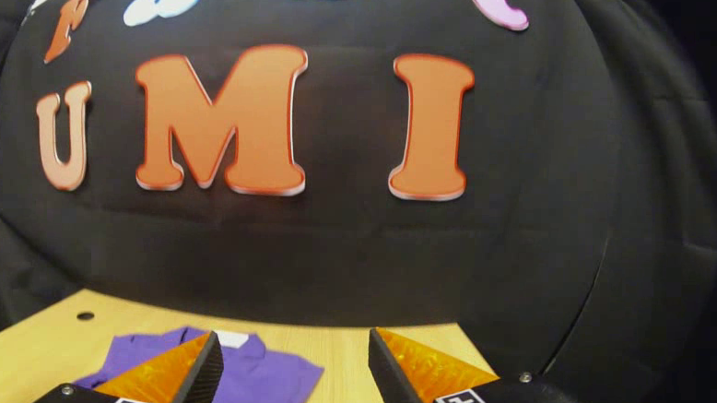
1. The surface at (105, 23) closer than 20 cm to the lens? (yes/no)
no
2. Estimate the camera's range to the surface at (319, 137). Answer in a sentence.
In this image, the depth of the surface at (319, 137) is roughly 50.4 cm.
3. Does the surface at (285, 294) or the surface at (376, 68) sit farther from the camera? Answer in a sentence.
When the surface at (285, 294) and the surface at (376, 68) are compared by camera distance, the farther is the surface at (285, 294).
4. At what distance from the camera does the surface at (71, 238) appear? Answer in a sentence.
Measured from the camera, the surface at (71, 238) is 50.0 cm away.
5. Could you figure out which of the surface at (65, 304) and the surface at (399, 368) is farther away? Answer in a sentence.
Given the surface at (65, 304) and the surface at (399, 368), the farther one from the lens is the surface at (65, 304).
6. How far would I have to move to get from the surface at (399, 368) to the surface at (105, 23) in a straight line? Answer in a sentence.
Measured point to point, the surface at (399, 368) and the surface at (105, 23) are 86.3 cm apart.
